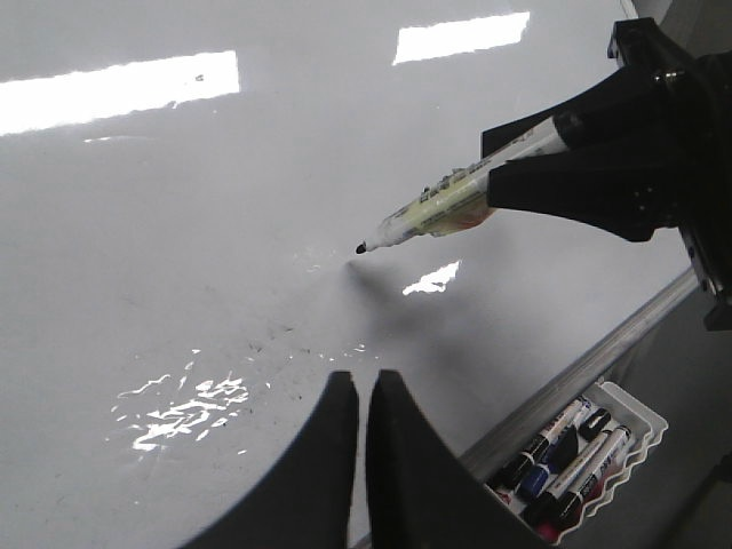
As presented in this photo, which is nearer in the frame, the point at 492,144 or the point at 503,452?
the point at 492,144

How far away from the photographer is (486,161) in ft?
0.808

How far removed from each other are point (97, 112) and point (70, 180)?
0.114ft

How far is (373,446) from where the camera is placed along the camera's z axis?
94 mm

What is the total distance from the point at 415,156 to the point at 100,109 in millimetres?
185

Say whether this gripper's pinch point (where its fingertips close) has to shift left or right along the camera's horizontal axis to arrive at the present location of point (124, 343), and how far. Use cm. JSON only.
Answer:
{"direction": "left", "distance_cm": 10.2}

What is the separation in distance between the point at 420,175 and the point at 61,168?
0.204 meters

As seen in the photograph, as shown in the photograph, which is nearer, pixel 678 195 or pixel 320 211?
pixel 678 195

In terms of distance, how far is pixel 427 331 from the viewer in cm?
33.6

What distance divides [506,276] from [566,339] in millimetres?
70

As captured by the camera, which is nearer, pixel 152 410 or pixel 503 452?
pixel 152 410

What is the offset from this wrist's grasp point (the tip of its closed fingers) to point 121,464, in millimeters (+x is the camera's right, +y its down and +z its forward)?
(-98, 52, 112)

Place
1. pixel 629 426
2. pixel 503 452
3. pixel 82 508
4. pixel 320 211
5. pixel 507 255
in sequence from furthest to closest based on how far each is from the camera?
pixel 629 426 → pixel 507 255 → pixel 503 452 → pixel 320 211 → pixel 82 508

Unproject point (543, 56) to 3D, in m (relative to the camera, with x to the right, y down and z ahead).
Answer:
(0.146, -0.161, 0.470)

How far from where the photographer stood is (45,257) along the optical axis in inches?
9.01

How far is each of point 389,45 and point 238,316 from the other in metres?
0.208

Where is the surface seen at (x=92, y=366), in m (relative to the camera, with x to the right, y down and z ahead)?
(-0.111, 0.046, 0.230)

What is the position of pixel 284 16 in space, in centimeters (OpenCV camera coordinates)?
(-4.7, -13.5, 32.5)

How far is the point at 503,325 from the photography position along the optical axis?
0.375 metres

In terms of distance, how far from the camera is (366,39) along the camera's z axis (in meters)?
0.359

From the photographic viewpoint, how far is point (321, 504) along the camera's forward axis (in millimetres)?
68

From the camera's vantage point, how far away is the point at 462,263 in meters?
0.366

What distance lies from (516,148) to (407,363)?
0.141 metres

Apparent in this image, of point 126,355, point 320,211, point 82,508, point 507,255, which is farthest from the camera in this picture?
point 507,255

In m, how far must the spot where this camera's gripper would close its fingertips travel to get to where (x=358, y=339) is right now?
0.191

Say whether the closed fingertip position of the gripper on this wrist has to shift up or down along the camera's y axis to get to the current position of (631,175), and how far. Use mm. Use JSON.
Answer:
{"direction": "up", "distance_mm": 63}

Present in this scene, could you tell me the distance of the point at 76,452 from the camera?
0.220 meters
